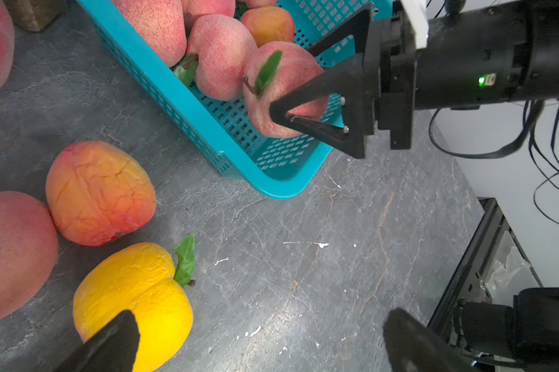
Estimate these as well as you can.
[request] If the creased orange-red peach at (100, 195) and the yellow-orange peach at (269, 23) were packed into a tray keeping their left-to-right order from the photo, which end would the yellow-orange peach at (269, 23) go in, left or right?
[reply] right
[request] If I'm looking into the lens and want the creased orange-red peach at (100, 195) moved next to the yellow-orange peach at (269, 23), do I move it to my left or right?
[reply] left
